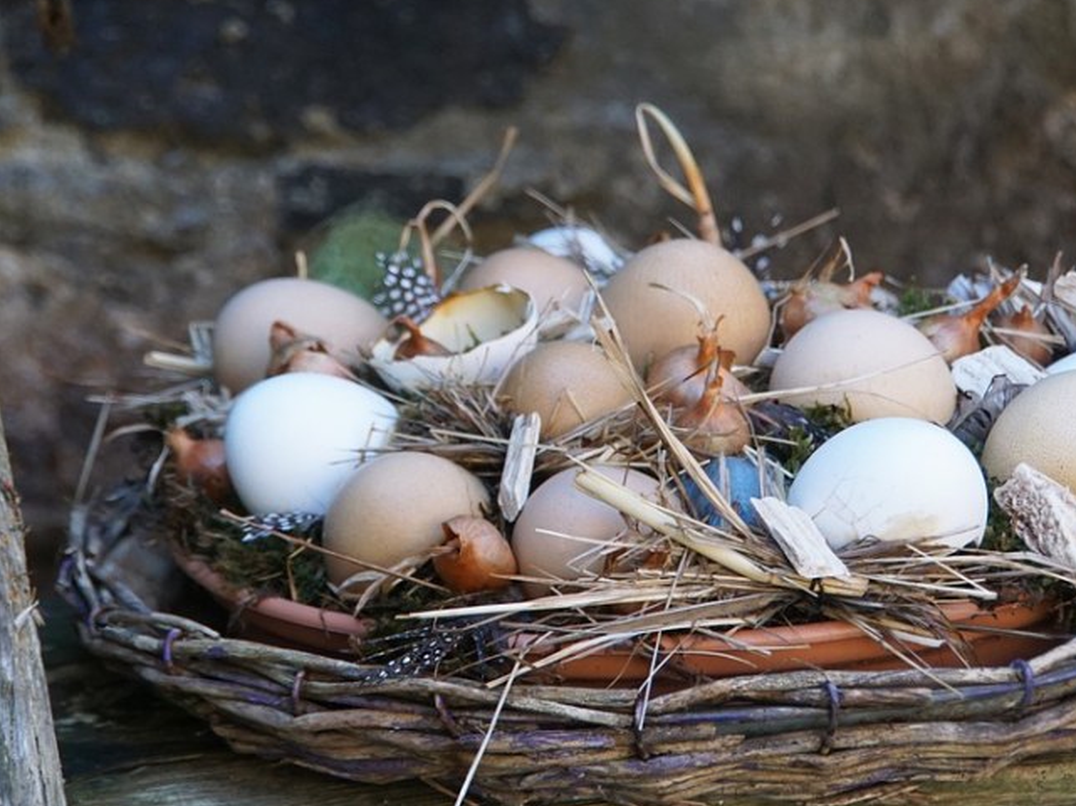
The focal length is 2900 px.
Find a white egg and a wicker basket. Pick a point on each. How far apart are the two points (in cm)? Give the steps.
White egg: pixel (895, 486), depth ≈ 81.6 cm
Wicker basket: pixel (677, 716), depth ≈ 78.7 cm
Gap in the image plane ≈ 8.9 cm
Depth gap = 81.6 - 78.7 = 2.9 cm
Distance = √(gap in the image plane² + depth gap²) = √(8.9² + 2.9²) = 9.4 cm
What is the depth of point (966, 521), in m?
0.821
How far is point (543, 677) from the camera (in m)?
0.807
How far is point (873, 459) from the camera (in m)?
0.821
